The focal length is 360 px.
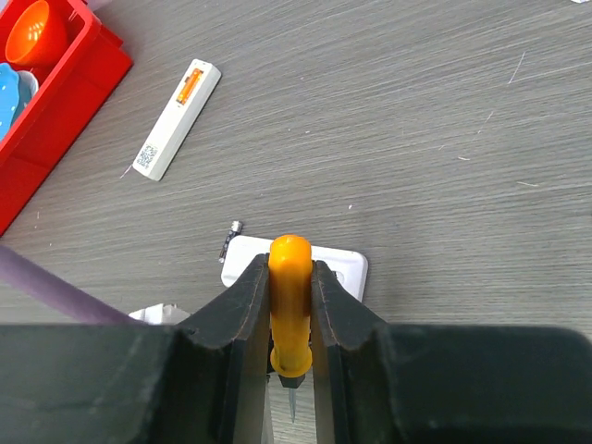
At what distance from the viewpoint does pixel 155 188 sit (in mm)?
427

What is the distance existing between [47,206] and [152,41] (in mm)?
283

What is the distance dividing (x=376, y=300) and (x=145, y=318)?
169 millimetres

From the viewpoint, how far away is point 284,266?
123 millimetres

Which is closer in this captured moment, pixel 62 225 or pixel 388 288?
pixel 388 288

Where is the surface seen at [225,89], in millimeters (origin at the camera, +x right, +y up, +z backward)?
(-83, 153, -416)

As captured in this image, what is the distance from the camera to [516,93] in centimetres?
27.1

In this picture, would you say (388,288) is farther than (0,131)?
No

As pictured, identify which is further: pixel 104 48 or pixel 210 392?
pixel 104 48

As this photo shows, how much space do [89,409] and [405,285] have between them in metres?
0.264

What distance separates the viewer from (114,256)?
0.428 meters

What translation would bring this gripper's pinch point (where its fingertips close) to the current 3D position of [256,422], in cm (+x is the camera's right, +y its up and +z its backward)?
(-0.6, -2.6, 7.0)

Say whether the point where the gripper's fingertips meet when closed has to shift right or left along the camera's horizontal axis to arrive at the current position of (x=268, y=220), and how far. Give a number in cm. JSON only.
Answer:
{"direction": "left", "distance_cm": 2.4}

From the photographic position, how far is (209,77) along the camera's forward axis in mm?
411

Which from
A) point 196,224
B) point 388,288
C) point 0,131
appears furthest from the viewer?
point 0,131

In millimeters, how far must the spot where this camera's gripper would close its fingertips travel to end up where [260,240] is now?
175

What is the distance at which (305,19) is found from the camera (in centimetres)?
38.8

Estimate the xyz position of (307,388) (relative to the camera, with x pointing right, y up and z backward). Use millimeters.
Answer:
(8, -131, -285)

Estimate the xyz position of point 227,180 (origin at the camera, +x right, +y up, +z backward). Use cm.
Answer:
(-7.3, 4.3, -37.9)

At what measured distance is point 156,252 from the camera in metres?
0.398

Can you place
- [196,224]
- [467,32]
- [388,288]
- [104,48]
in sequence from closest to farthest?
[388,288]
[467,32]
[196,224]
[104,48]

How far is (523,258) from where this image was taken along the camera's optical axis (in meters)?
0.242

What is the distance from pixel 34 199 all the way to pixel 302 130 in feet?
1.474

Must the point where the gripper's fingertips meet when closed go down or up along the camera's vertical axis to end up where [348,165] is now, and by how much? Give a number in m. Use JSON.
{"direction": "up", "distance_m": 0.068}

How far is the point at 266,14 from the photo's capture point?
0.417 m

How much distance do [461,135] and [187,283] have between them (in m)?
0.286

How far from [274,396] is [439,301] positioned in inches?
6.04
